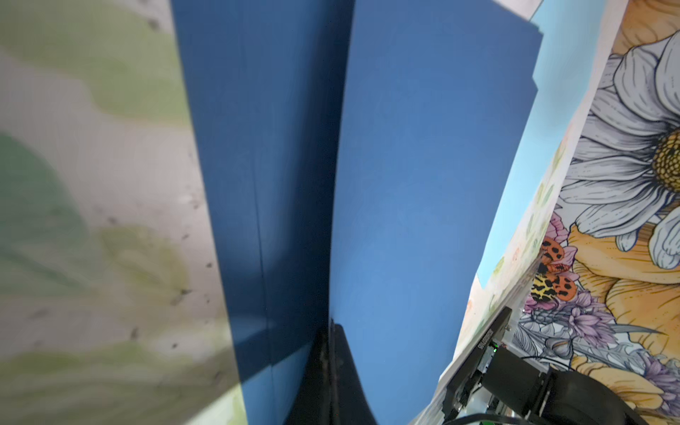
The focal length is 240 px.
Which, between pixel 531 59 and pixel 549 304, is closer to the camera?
pixel 531 59

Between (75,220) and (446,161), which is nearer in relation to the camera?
(75,220)

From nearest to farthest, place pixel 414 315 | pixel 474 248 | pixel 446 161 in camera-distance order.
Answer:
pixel 446 161 < pixel 414 315 < pixel 474 248

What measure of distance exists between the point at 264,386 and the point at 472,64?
6.04 inches

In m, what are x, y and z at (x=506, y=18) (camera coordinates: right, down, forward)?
(0.085, -0.085, 0.116)

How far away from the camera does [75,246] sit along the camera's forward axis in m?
0.05

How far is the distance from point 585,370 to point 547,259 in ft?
0.80

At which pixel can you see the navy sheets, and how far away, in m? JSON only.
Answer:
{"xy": [423, 183], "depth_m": 0.109}

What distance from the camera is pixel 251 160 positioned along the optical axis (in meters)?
0.06

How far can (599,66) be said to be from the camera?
0.33 m

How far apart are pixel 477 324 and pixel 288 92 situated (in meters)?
0.35

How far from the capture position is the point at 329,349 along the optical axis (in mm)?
79

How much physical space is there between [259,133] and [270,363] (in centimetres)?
7.9

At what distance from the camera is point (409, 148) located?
0.09 metres

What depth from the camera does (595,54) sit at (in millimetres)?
290

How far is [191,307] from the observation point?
6.5cm

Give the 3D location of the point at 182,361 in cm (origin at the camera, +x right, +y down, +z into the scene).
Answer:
(-4.3, 4.1, 6.7)

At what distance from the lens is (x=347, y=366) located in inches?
2.82
